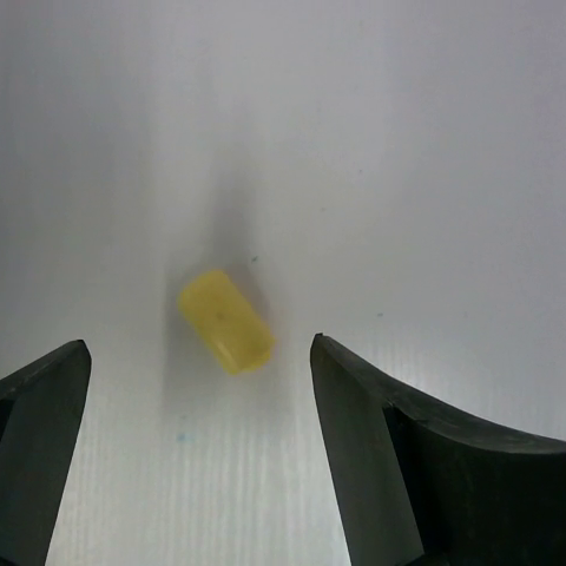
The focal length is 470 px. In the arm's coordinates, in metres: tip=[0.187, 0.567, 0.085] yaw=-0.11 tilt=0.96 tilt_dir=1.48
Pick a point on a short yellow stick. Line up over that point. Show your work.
Short yellow stick: at (226, 321)
Spot straight below the gripper: (206, 342)
Error right in the picture ≈ 0.008 m
Error up in the picture ≈ 0.008 m
Picture right, in the arm's axes = (cos(yaw), sin(yaw)) = (cos(-0.11), sin(-0.11)) = (0.994, -0.110)
Picture up, in the arm's axes = (-sin(yaw), cos(yaw)) = (0.110, 0.994)
Move = error right * picture right + error up * picture up = 0.008 * (0.994, -0.110) + 0.008 * (0.110, 0.994) = (0.009, 0.007) m
Target = tip + move = (0.187, 0.567) + (0.009, 0.007) = (0.196, 0.574) m
Distance to move = sqrt(0.009^2 + 0.007^2) = 0.011 m
Lined up before moving (within 0.02 m)? 0.011 < 0.02, so yes
